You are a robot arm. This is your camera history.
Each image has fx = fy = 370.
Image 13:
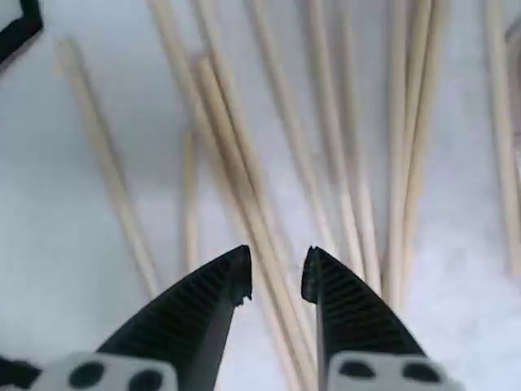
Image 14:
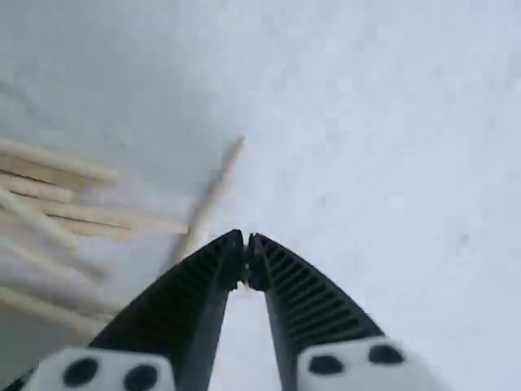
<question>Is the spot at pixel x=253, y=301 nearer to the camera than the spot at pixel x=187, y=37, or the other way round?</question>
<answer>the spot at pixel x=187, y=37</answer>
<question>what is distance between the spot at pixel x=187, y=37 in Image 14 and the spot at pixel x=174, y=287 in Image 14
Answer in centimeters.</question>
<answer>7.8 centimeters</answer>
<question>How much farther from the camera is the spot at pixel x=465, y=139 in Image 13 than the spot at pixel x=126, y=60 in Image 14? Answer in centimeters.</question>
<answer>3.2 centimeters</answer>
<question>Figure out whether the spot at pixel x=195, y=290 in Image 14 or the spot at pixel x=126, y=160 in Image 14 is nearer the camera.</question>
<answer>the spot at pixel x=195, y=290 in Image 14</answer>
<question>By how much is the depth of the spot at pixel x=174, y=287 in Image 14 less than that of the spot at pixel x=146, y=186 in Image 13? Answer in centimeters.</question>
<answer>5.5 centimeters</answer>
